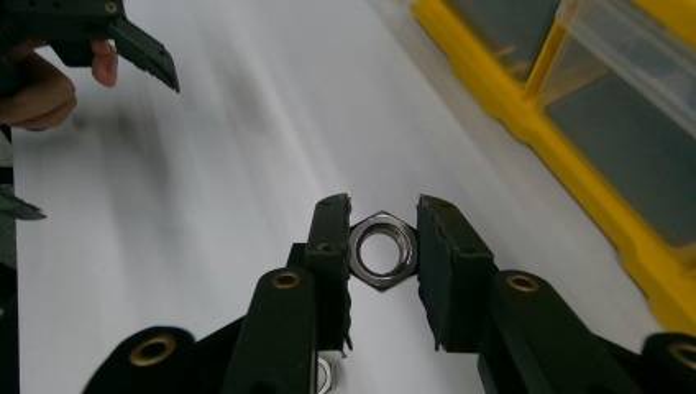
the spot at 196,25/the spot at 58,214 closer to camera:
The spot at 58,214.
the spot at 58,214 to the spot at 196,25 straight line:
199 millimetres.
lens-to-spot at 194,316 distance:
217 millimetres.
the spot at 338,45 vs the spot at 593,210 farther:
The spot at 338,45.
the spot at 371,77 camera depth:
278 millimetres.
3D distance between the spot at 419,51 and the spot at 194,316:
250 millimetres.
